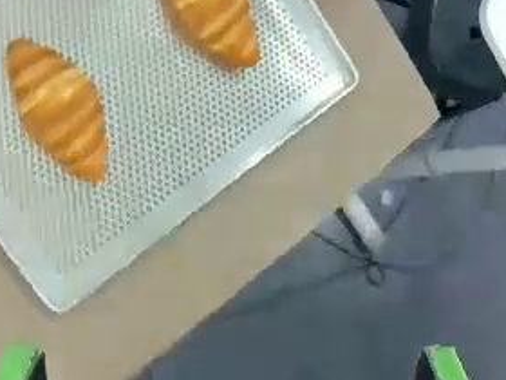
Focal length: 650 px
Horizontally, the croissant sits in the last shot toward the left.
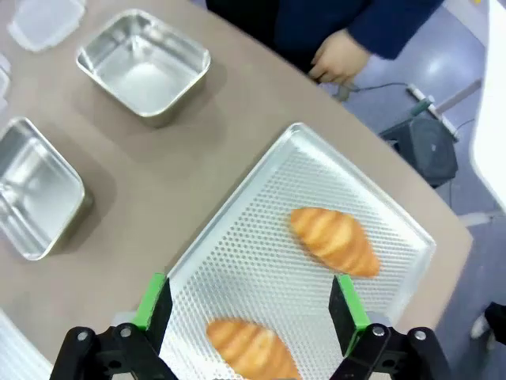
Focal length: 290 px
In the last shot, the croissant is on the right.
